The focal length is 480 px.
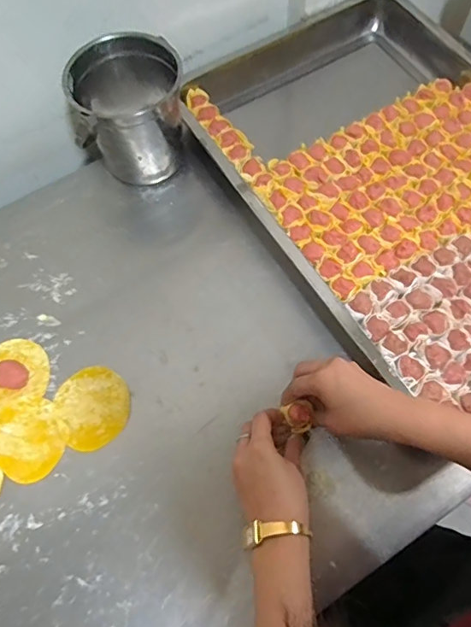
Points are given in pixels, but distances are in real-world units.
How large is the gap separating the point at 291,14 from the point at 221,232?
13.78 inches

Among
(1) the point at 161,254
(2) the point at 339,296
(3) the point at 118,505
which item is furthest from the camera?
(1) the point at 161,254

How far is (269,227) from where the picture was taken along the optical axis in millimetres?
570

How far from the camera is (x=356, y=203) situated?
59.6 centimetres

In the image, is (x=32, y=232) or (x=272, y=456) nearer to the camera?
(x=272, y=456)

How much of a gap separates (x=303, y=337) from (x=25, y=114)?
0.441 meters

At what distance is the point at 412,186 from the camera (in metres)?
0.603

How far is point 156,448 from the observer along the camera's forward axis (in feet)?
1.665

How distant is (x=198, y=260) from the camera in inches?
24.09

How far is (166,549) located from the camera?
468 mm

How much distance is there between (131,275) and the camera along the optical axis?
1.958 ft

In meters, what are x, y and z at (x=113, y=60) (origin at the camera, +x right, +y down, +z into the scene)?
(-0.143, -0.297, 0.575)

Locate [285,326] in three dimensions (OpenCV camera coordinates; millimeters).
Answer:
(58, 16, 563)

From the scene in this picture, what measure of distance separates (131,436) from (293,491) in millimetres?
188

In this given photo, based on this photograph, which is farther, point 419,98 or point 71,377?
point 419,98

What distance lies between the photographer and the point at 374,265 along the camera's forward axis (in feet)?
1.831

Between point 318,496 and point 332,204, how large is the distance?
1.117 feet

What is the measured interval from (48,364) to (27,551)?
0.636 feet

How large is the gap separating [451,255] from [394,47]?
0.378m

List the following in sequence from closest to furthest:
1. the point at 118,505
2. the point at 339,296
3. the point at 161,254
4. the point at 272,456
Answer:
the point at 272,456 → the point at 118,505 → the point at 339,296 → the point at 161,254

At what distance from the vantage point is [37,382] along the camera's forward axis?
54.4cm

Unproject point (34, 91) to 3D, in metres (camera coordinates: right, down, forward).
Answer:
(-0.247, -0.273, 0.605)

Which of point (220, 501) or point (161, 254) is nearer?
point (220, 501)
